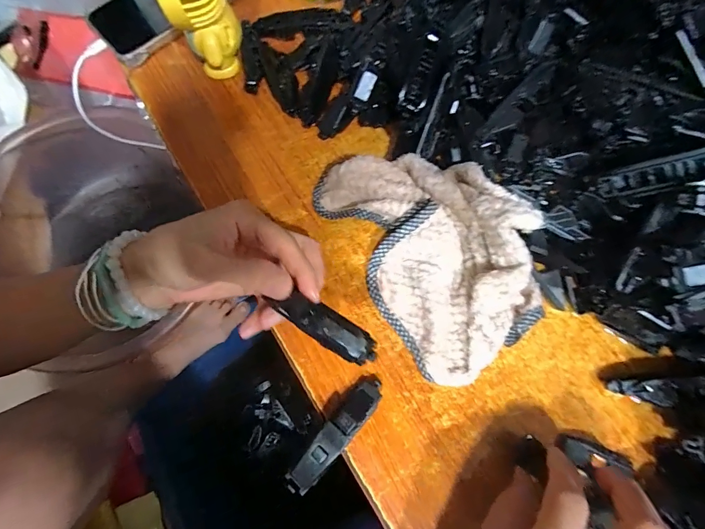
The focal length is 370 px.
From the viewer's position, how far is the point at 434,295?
251 mm

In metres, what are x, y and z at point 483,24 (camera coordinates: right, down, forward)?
(0.100, -0.184, 0.285)

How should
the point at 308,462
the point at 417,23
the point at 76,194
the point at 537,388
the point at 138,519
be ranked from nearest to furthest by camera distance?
the point at 308,462, the point at 537,388, the point at 417,23, the point at 138,519, the point at 76,194

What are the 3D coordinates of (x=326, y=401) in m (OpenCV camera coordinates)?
(-0.018, 0.093, 0.252)

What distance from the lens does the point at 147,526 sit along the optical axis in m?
0.47

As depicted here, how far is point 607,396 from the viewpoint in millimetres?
247

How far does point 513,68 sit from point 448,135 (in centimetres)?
6.3

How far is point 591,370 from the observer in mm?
252

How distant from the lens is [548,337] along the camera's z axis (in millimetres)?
260

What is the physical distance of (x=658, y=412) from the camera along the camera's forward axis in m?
0.24

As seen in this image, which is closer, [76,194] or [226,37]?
[226,37]

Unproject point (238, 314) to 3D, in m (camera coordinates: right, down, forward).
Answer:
(-0.176, 0.077, 0.573)

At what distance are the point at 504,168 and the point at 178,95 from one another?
29.4 centimetres

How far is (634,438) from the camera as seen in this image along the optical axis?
0.24 meters

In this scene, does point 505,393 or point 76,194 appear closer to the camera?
point 505,393

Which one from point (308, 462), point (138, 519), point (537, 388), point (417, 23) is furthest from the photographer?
point (138, 519)

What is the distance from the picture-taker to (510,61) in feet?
0.90

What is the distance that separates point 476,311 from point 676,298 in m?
0.11

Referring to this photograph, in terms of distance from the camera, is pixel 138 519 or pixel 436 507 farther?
pixel 138 519

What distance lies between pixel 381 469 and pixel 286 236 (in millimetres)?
160

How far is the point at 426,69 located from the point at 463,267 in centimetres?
15.5

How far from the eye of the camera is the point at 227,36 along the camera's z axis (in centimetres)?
31.8

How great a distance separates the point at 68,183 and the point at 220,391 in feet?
1.50
